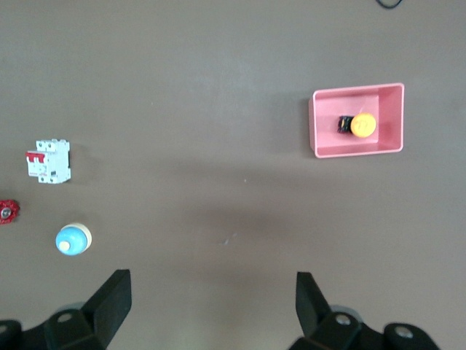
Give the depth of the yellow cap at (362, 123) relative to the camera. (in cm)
44.4 centimetres
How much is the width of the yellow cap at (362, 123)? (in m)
0.039 metres
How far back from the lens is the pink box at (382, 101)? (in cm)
49.8 centimetres
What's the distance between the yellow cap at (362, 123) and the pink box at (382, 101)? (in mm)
95 millimetres
